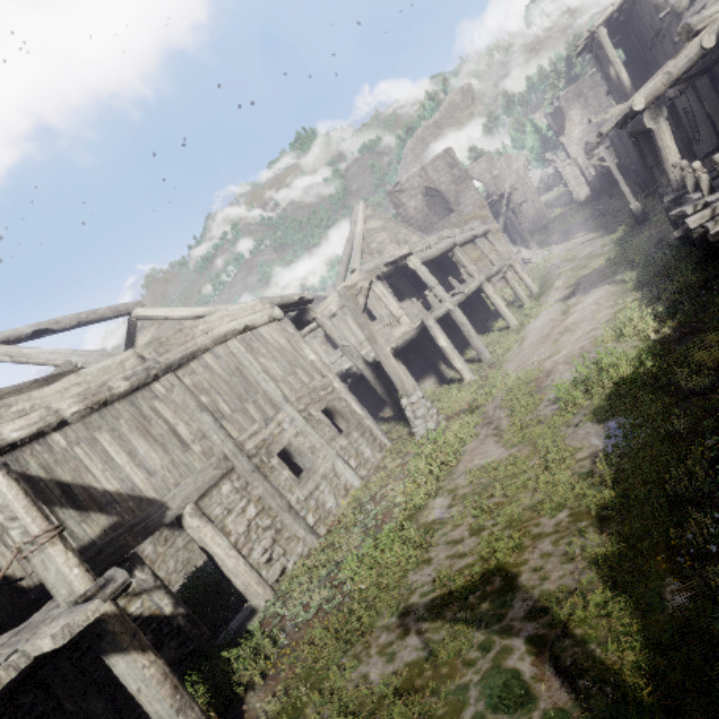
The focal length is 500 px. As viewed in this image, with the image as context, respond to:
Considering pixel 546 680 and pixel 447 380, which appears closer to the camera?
pixel 546 680

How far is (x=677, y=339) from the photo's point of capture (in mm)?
9857

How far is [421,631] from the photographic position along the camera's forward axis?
583 centimetres

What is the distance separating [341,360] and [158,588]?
15.4 meters

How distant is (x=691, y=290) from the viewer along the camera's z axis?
1199cm

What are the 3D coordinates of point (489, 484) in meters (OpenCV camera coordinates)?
(2.20, 2.11, 8.36)

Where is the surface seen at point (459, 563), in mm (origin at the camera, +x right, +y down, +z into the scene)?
(1359, 2753, 6695)

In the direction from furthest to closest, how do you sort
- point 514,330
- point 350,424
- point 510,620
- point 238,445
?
point 514,330 > point 350,424 > point 238,445 > point 510,620

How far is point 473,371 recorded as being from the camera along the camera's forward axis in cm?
1867

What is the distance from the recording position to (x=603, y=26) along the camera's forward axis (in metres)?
29.1

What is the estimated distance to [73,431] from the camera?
9090 millimetres

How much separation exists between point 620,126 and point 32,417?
18718 millimetres

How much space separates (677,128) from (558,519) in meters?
21.3

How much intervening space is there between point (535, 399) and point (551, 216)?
56.2 m

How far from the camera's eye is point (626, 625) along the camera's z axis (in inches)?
165

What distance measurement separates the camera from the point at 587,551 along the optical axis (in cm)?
524

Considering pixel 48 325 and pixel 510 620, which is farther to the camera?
pixel 48 325

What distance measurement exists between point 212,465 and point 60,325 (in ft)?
26.3

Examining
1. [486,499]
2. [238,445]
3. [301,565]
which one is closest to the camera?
[486,499]

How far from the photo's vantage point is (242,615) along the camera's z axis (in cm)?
938

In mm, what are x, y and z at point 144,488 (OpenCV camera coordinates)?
(-3941, 2372, 9352)

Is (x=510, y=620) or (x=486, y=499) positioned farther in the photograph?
(x=486, y=499)

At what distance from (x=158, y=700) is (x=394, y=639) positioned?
2763 mm
